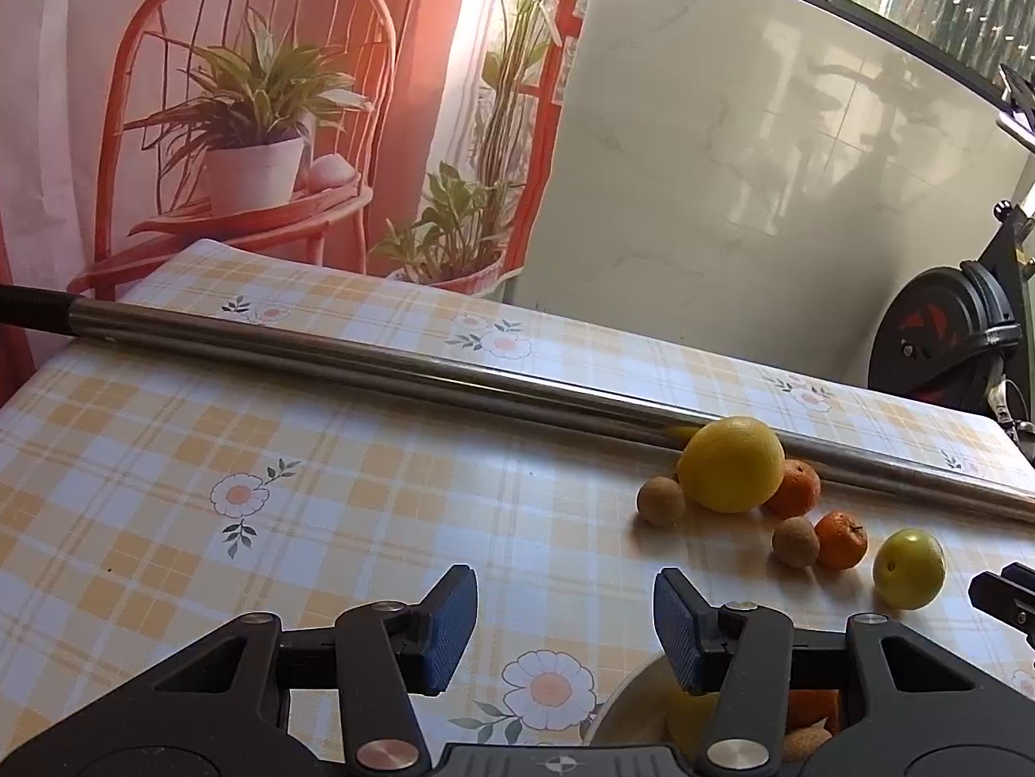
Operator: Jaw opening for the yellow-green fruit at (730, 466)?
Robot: 6.3 cm.
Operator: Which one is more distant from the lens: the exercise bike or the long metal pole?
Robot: The exercise bike.
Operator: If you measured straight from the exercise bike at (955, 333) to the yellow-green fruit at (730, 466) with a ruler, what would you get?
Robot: 113.3 cm.
